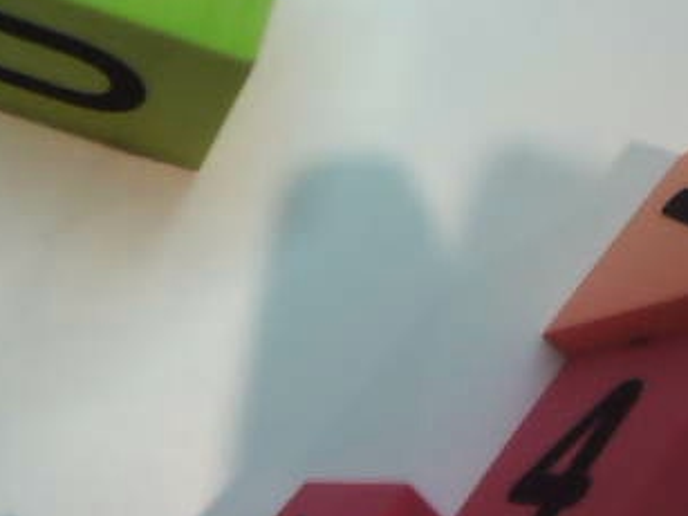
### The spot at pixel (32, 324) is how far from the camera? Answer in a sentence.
The distance between the camera and the spot at pixel (32, 324) comes out to 0.169 m.

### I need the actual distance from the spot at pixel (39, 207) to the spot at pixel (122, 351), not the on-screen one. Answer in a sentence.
The actual distance between the spot at pixel (39, 207) and the spot at pixel (122, 351) is close to 0.029 m.

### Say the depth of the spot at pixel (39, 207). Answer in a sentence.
The depth of the spot at pixel (39, 207) is 0.173 m.

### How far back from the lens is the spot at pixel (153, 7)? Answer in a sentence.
From the lens, the spot at pixel (153, 7) is about 0.135 m away.

